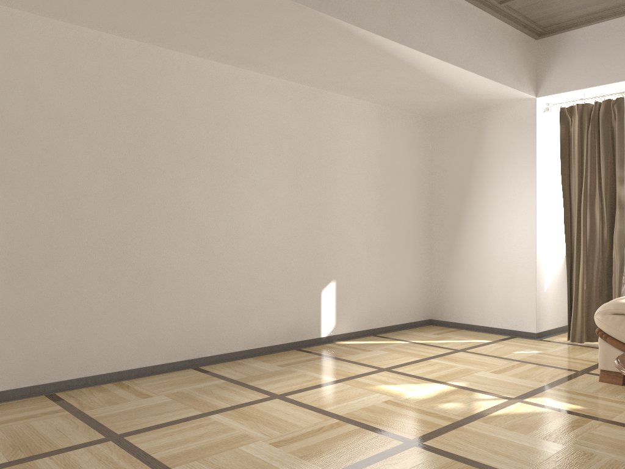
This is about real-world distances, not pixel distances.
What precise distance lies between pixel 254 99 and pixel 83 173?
5.01ft

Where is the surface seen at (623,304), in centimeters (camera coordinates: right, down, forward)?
(203, 46, 353)

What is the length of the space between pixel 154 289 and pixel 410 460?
2.19 m

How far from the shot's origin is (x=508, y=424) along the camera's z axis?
278 cm

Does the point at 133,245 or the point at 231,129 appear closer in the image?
the point at 133,245

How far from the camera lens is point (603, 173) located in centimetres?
482

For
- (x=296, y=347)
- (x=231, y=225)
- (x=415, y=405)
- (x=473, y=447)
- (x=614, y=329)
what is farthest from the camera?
(x=296, y=347)

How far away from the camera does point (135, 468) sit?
2.24 meters

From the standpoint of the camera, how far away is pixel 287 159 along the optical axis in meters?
4.63

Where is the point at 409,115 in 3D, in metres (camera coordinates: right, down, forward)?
(1.03, -1.27, 5.78)

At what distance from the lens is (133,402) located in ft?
10.3

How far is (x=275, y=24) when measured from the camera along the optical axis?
3408mm

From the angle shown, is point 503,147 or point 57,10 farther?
point 503,147

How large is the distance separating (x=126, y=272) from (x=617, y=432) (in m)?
3.02

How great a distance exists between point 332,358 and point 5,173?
104 inches

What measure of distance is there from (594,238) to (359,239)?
211 cm

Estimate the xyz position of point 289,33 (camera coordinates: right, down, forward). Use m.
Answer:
(-0.15, -1.32, 3.56)

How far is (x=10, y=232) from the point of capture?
318 centimetres

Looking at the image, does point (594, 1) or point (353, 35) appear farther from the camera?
point (594, 1)

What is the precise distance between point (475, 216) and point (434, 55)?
2121 millimetres

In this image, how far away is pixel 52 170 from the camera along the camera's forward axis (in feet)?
10.9

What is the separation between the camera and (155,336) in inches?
149

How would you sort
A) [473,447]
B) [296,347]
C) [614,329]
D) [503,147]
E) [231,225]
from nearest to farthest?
[473,447]
[614,329]
[231,225]
[296,347]
[503,147]
